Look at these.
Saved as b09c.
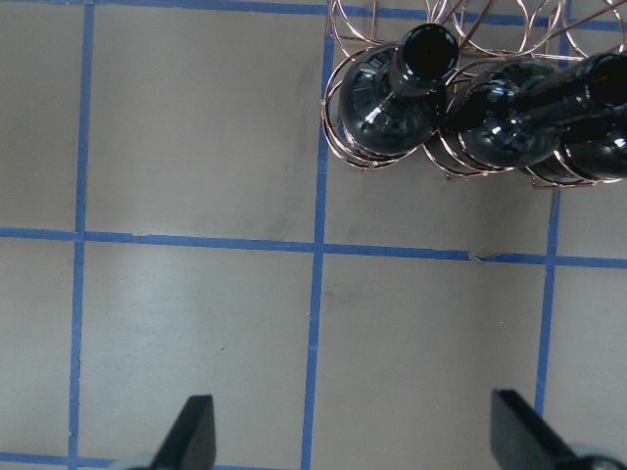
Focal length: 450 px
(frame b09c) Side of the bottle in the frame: right.
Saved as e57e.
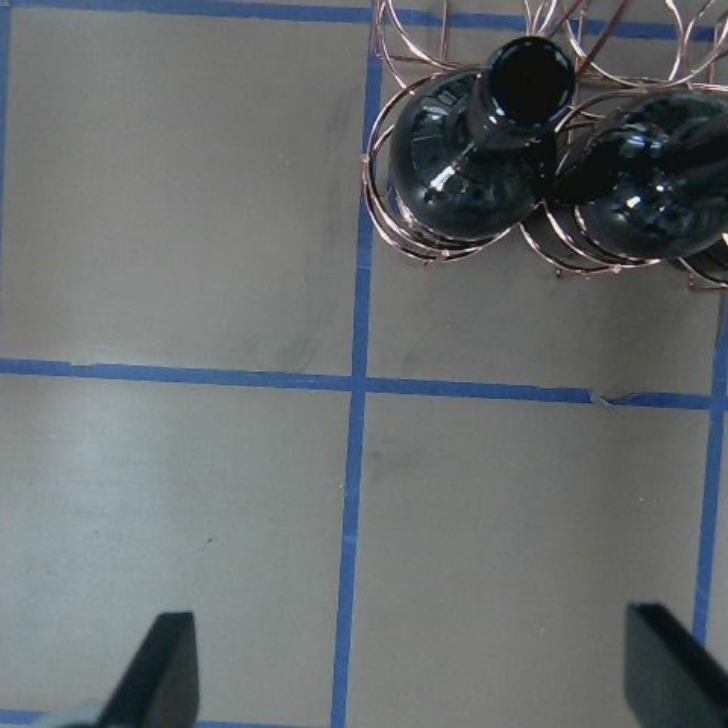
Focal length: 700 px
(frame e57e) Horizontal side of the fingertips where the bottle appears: right
